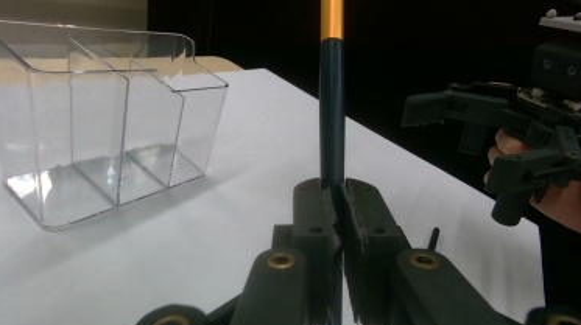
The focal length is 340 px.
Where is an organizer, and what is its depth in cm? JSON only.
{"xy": [106, 98], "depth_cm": 17.9}
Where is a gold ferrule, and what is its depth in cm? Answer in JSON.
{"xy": [335, 33], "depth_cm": 9.8}
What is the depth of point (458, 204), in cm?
44.1
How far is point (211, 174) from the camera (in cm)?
30.2
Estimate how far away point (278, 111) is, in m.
0.471
